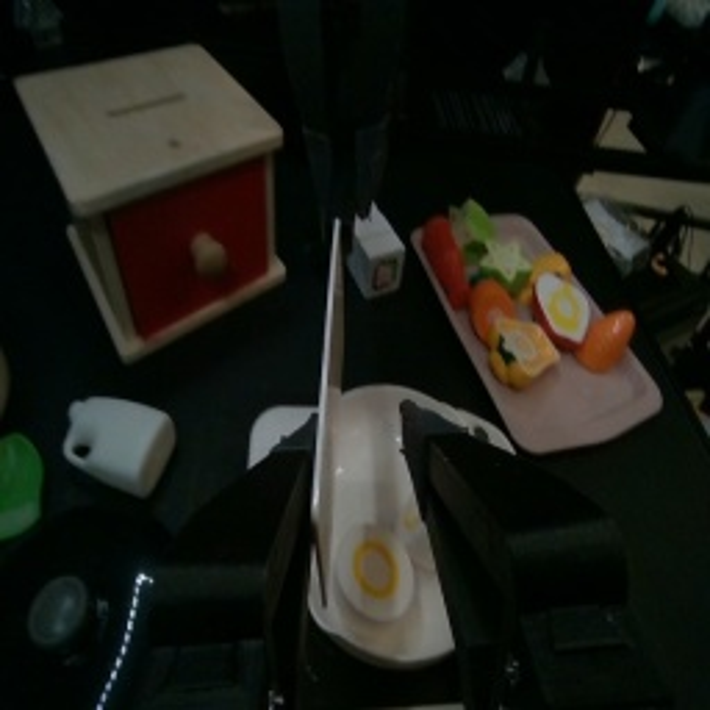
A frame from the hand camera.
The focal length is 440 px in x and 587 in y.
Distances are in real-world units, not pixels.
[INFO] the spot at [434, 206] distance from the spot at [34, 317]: 0.435m
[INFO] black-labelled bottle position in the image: not visible
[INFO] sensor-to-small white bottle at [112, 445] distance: 0.300m
